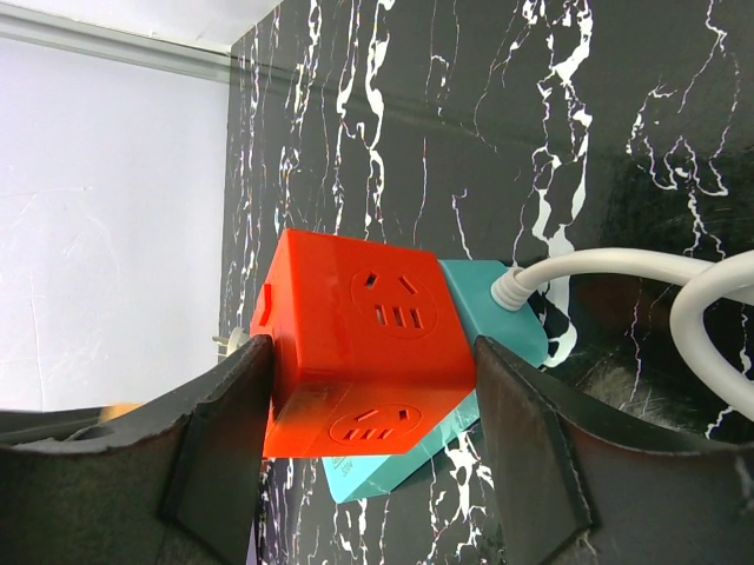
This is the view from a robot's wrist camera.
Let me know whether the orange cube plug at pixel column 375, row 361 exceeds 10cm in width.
No

